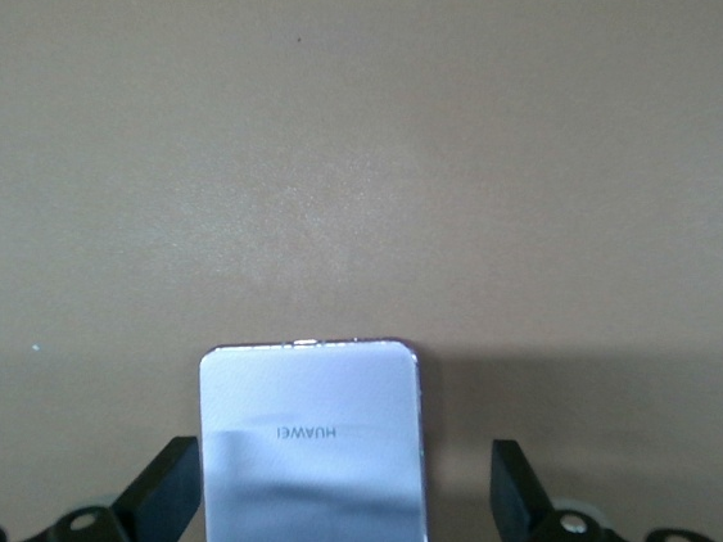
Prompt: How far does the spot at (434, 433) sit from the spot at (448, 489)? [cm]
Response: Around 2.1 cm.

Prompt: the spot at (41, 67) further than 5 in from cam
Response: yes

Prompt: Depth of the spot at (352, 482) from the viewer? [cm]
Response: Its depth is about 16.8 cm.

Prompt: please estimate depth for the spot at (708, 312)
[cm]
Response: 17.2 cm from the camera.

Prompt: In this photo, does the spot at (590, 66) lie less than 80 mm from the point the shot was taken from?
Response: no

